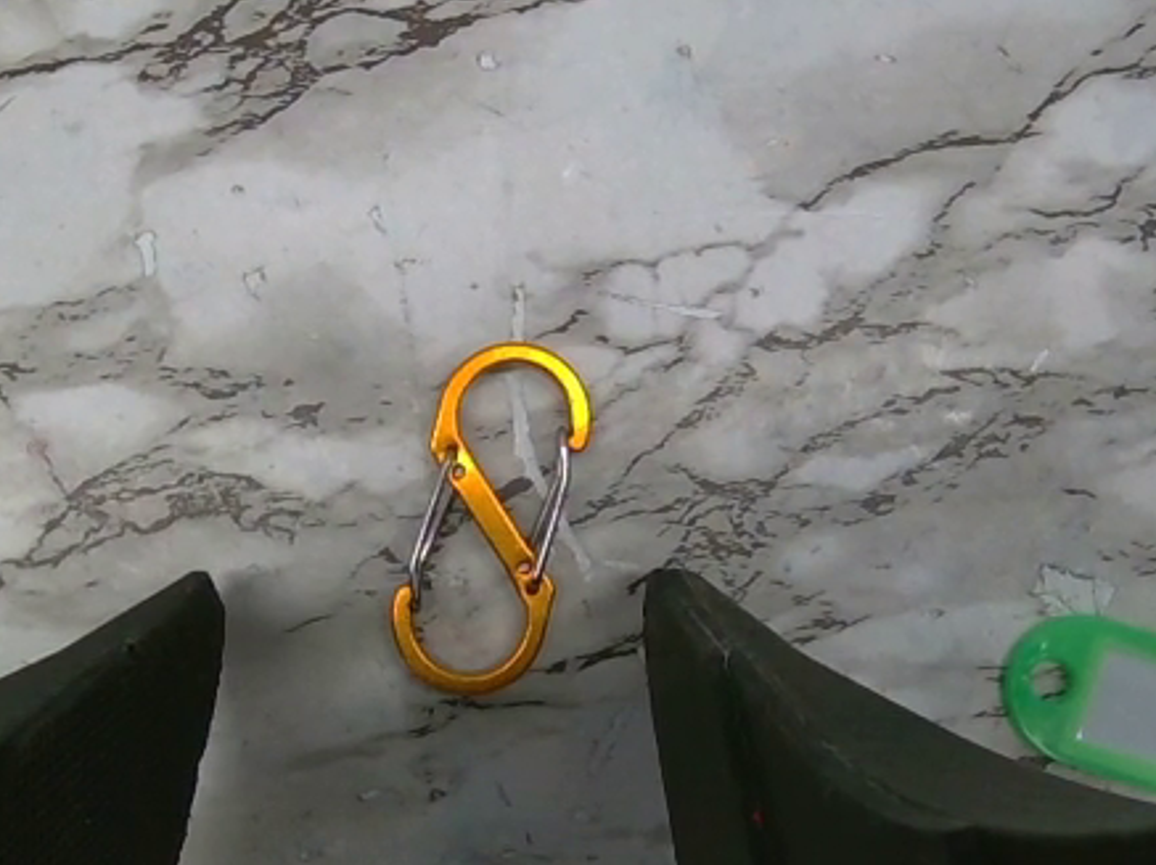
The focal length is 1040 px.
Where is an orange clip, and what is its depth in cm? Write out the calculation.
Pixel: (522, 556)
Endpoints: (452, 692), (531, 344)
Size in the image = √((531 − 452)² + (692 − 344)²) = 357 px
Real size ≈ 5.2 cm
Depth = focal length × real size ÷ size in the image = 1040 × 5.2 ÷ 357 = 15.1 cm
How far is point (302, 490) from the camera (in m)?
0.154
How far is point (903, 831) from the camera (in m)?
0.062
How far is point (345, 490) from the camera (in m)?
0.154
